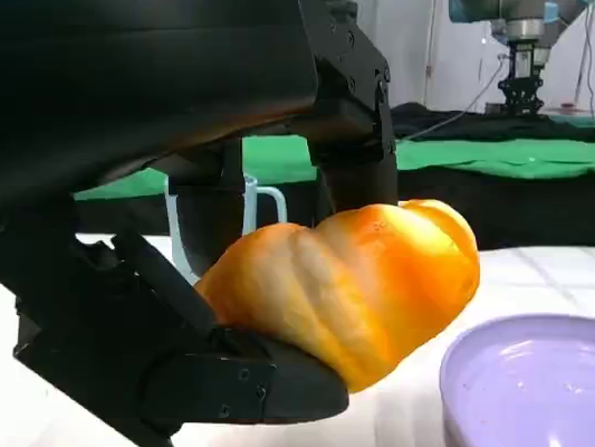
Weighing the surface at (400,46) against the plate at pixel (572,400) for camera distance, the nearer is the plate at pixel (572,400).
The range from the camera to the surface at (108,431) is twenty-three centimetres.
Of the pair the surface at (410,15) and the surface at (521,274), the one farther out is the surface at (410,15).
Between the surface at (499,324) and the surface at (520,424), the one lying at greater depth is the surface at (499,324).
The plate at pixel (572,400) and the surface at (521,274) sit about twenty-two centimetres from each other.
